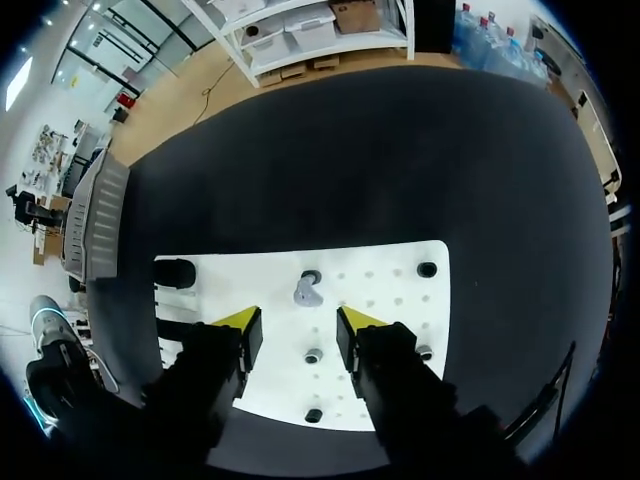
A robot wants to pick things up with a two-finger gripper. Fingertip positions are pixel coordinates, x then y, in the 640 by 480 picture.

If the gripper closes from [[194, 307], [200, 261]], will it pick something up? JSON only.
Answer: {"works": false, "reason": "slips"}

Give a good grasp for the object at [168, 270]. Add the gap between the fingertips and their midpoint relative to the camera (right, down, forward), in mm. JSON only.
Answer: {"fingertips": [[178, 297], [179, 249]], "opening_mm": 49, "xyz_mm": [-131, 41, 185]}

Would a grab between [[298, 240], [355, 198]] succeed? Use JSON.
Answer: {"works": false, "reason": "misses"}

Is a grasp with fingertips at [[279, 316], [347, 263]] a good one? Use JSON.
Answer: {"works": true}

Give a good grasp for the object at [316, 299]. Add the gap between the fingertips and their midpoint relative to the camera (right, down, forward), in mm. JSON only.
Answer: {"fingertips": [[294, 309], [333, 275]], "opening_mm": 37, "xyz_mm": [4, 41, 141]}

